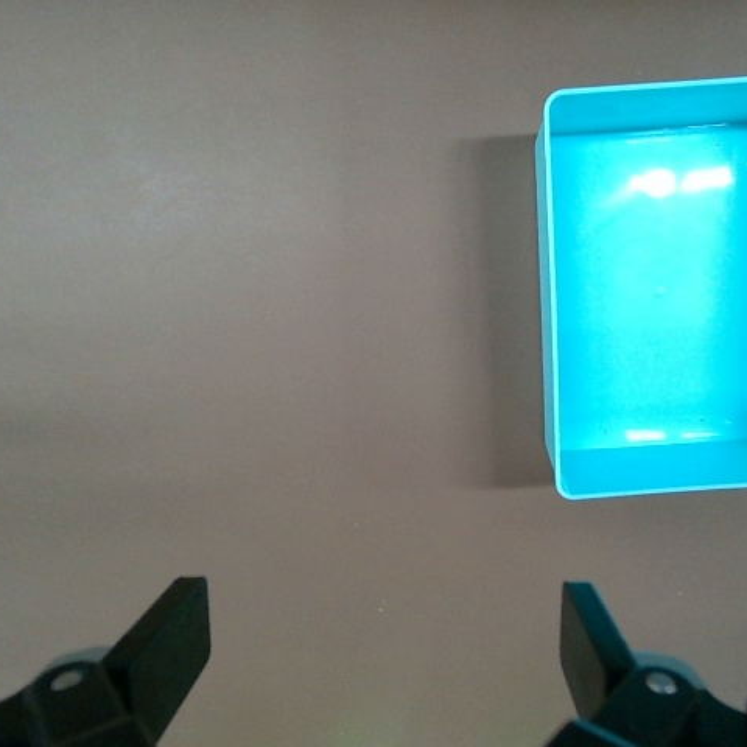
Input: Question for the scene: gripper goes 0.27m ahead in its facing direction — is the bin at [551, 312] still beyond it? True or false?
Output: true
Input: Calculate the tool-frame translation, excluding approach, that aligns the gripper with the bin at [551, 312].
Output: You'd move 117mm right and 73mm up.
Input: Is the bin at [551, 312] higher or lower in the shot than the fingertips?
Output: The bin at [551, 312] is higher in the shot.
